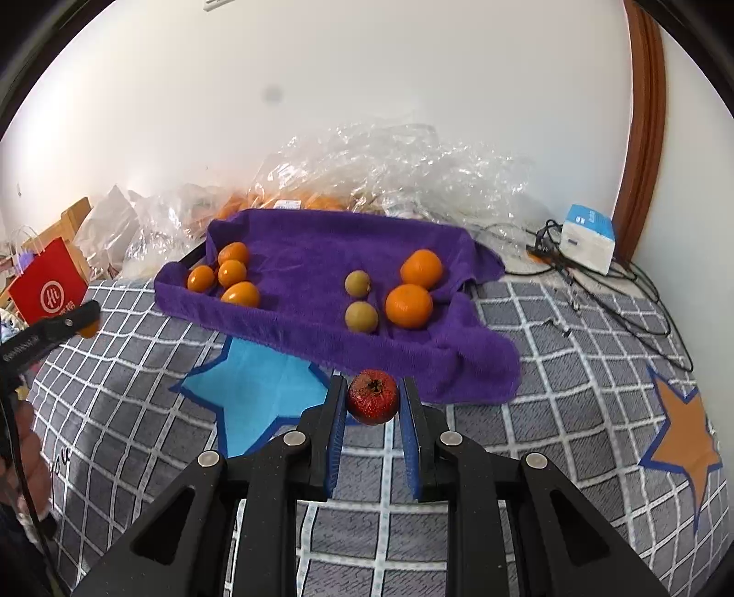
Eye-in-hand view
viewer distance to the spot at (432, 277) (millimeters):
262
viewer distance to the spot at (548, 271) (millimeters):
319
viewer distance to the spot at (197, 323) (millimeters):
249
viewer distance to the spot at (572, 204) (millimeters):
426
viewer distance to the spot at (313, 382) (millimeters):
209
